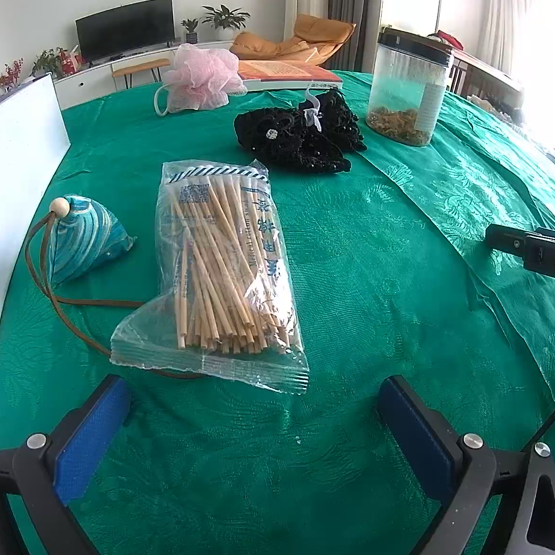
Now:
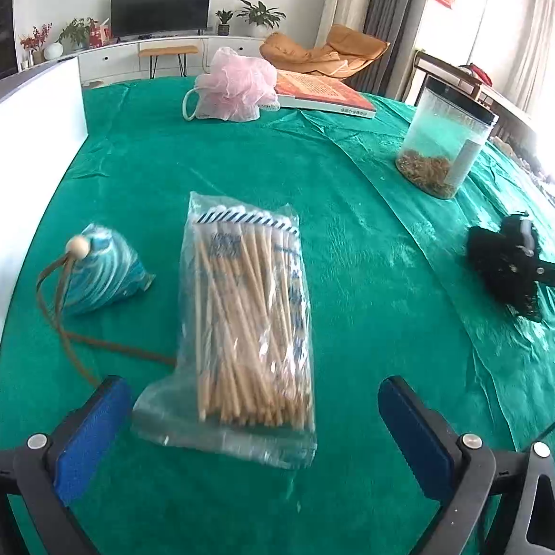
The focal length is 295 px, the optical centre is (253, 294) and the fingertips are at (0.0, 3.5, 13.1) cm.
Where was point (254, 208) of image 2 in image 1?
[222, 164]
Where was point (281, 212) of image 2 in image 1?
[250, 165]
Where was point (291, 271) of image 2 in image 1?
[260, 206]
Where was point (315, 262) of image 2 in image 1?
[289, 207]
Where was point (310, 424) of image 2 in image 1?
[296, 344]
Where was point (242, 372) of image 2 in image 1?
[219, 299]
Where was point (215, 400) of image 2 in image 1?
[194, 329]
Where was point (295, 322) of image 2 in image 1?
[267, 246]
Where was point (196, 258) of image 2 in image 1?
[170, 209]
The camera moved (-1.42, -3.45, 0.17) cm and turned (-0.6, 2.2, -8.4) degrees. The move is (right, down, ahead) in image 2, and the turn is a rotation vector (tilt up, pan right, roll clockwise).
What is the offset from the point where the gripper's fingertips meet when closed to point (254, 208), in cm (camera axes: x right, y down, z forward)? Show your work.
Match in image 1: (222, 164)
Lens distortion: too large to triangulate
Depth ~ 16.5 cm
Right of the camera ~ 0.1 cm
Down from the camera ~ -5.0 cm
Offset = (right, down, depth) - fingertips = (0.1, -5.0, 16.5) - (0.0, 3.5, 13.1) = (0.1, -8.5, 3.4) cm
Would the fingertips close on that exact spot? no
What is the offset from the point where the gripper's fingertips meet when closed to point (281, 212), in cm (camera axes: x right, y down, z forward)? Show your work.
Match in image 1: (250, 165)
Lens distortion: too large to triangulate
Depth ~ 20.6 cm
Right of the camera ~ 2.1 cm
Down from the camera ~ -5.9 cm
Offset = (right, down, depth) - fingertips = (2.1, -5.9, 20.6) - (0.0, 3.5, 13.1) = (2.1, -9.4, 7.5) cm
Would the fingertips close on that exact spot? no
